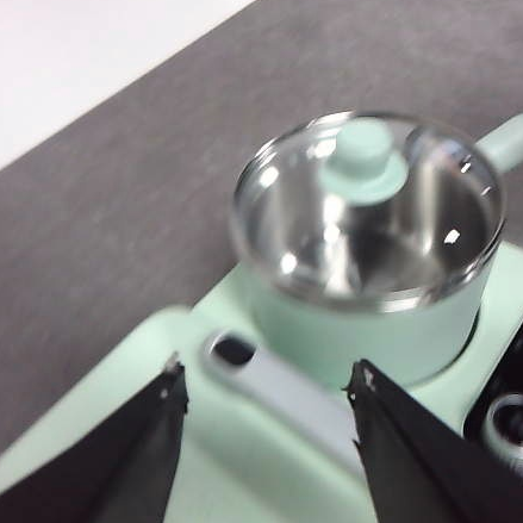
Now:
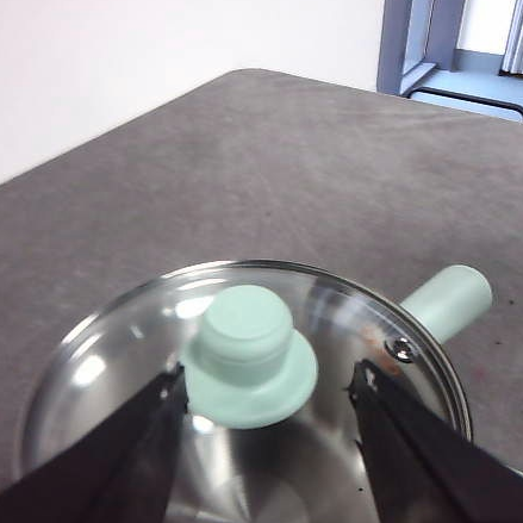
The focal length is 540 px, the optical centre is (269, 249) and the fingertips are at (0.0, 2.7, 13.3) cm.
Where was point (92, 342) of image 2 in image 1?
[270, 158]
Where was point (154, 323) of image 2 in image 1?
[303, 156]
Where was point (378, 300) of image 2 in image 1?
[451, 132]
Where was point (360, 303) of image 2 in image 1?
[438, 136]
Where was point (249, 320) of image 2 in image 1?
[366, 138]
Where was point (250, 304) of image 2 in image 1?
[367, 129]
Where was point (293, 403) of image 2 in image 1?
[391, 190]
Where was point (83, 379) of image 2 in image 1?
[266, 182]
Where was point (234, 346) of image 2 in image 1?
[357, 154]
